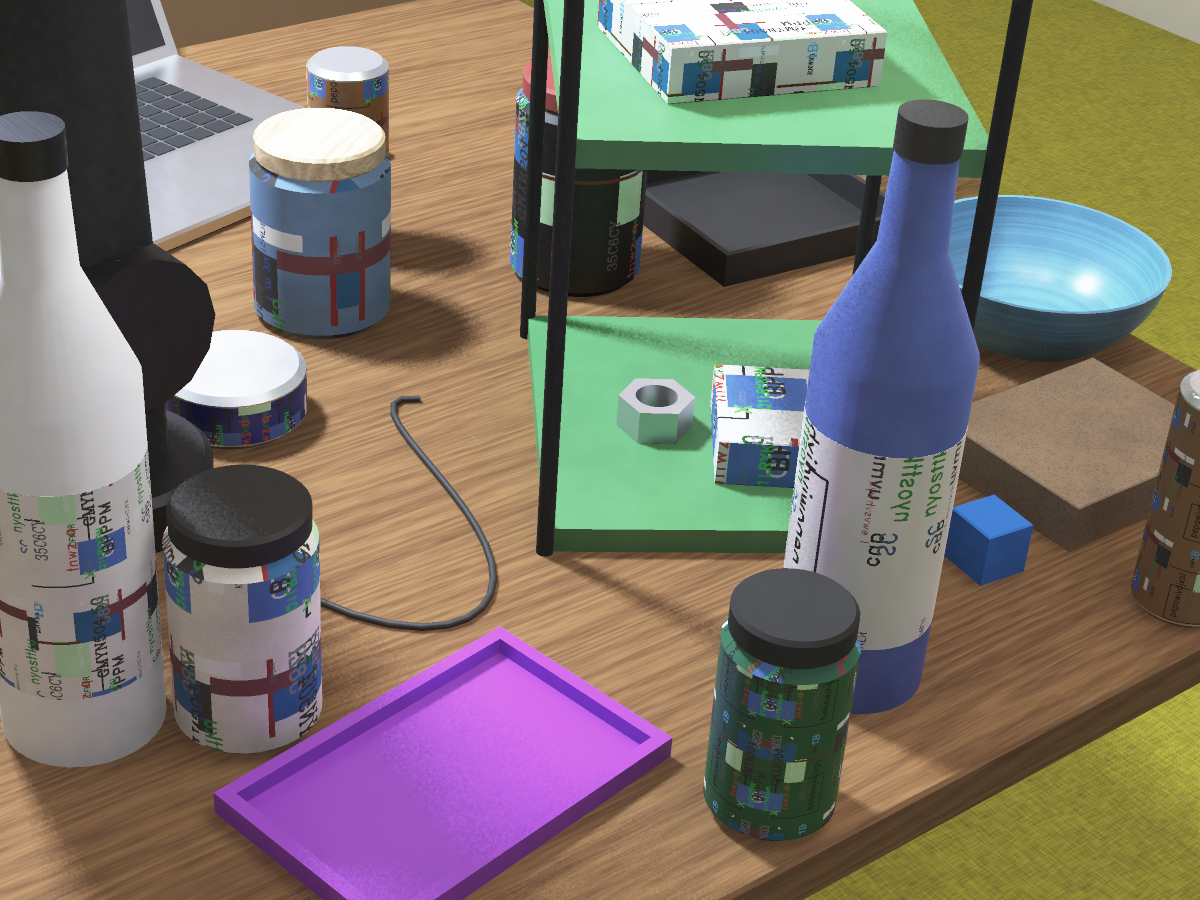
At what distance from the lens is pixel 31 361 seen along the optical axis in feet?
2.73

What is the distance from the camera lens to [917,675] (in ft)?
3.31

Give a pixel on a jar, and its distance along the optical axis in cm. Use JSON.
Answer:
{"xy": [782, 704], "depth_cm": 87.2}

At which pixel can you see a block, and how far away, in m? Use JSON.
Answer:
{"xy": [988, 540], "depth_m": 1.081}

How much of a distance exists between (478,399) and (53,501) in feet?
1.34

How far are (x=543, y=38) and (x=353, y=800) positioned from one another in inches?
19.04

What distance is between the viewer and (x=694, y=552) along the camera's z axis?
3.638ft

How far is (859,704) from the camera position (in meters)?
1.00

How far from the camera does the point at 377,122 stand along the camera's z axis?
52.12 inches

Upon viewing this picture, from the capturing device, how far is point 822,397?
92.7cm

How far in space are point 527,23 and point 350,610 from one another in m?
0.85

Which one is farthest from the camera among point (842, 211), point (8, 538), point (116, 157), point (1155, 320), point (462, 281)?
point (1155, 320)

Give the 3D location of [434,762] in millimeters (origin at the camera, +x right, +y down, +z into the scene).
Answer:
(-77, 145, 949)

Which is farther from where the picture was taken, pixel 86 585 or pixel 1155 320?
pixel 1155 320

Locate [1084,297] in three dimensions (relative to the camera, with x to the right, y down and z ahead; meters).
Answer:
(0.323, -0.102, 1.361)

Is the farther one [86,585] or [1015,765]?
[1015,765]

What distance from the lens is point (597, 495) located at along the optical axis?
112.3cm

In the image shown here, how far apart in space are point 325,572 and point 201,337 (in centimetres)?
13.9

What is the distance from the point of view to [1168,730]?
2.29 metres
